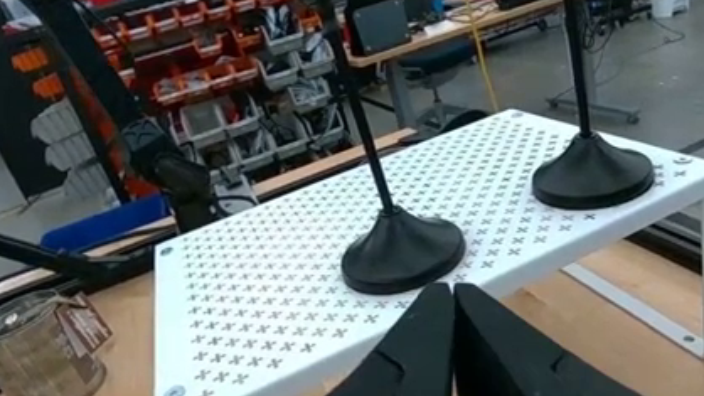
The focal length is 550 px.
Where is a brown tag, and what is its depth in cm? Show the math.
Location: (85, 327)
Opposite edges: (65, 302), (98, 347)
Size in the image = sqrt((98 - 65)**2 + (347 - 302)**2) = 56 px
Actual size ~ 5.1 cm
Distance = focal length * actual size / size in the image = 550 * 5.1 / 56 = 50.1 cm
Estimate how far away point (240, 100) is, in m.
2.322
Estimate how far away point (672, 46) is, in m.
4.052
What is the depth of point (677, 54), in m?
3.854
